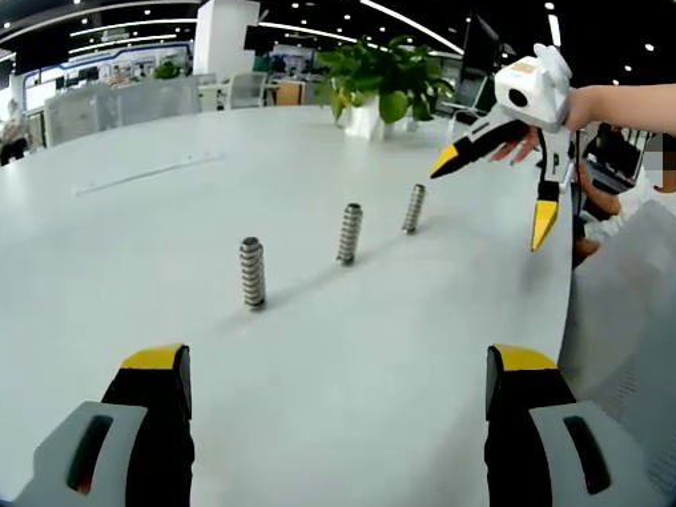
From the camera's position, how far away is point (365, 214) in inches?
13.81

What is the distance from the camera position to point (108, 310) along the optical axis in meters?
0.17

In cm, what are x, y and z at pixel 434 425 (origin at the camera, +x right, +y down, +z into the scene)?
(5.9, 10.6, 14.2)

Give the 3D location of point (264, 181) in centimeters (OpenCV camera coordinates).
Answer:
(-11.1, -10.7, 40.3)

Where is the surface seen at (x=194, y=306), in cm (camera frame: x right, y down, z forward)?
(-11.1, 4.3, 19.7)

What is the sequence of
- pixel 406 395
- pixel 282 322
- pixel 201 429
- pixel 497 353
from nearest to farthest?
1. pixel 497 353
2. pixel 201 429
3. pixel 406 395
4. pixel 282 322

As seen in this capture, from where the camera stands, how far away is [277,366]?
0.554 ft

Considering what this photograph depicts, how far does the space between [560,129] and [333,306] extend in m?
0.29

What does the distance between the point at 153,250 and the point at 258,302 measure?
0.445 feet

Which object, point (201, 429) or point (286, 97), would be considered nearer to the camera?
point (201, 429)

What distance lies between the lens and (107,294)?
0.598 feet

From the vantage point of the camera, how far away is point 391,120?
0.62 meters

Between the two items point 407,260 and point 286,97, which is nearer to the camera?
point 407,260

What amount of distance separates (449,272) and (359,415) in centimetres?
17.7

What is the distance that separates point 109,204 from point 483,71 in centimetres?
208.1

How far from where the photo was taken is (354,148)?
2.039 ft

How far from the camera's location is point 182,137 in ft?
1.94

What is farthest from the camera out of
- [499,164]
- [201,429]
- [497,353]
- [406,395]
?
[499,164]

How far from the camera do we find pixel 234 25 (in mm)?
3703

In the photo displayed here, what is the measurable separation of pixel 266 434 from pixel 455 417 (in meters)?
0.11

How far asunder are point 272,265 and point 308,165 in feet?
0.93

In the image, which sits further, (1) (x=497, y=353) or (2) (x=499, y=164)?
(2) (x=499, y=164)

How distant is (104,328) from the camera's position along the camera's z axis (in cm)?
15.7
